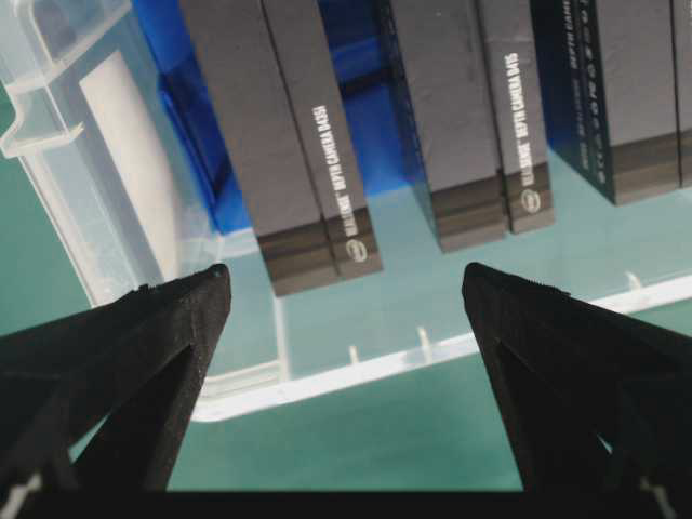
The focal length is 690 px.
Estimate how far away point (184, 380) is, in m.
0.14
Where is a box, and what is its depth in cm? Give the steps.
Position in the image: (296, 27)
Edge pixels: (301, 141), (349, 128)
Size in pixels = √((349 - 301)² + (141 - 128)²) = 50 px
True size ≈ 2.1 cm
Depth = focal length · true size / size in pixels = 690 · 2.1 / 50 = 29.0 cm
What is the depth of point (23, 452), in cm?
9.0
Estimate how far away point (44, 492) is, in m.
0.09
